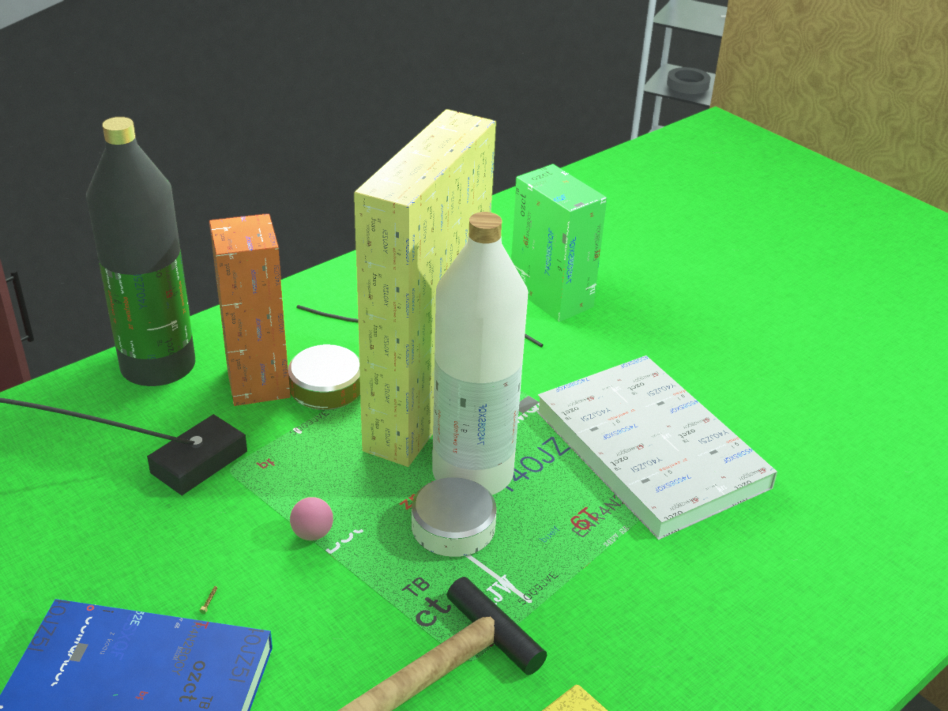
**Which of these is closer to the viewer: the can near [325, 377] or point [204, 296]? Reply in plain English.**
The can near [325, 377] is nearer.

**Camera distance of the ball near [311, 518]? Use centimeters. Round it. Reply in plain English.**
The depth is 111 cm.

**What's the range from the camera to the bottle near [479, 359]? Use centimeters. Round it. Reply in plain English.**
109 cm or so.

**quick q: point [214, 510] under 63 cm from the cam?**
no

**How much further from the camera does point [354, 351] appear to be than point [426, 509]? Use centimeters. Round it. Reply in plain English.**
My estimate is 26 cm.

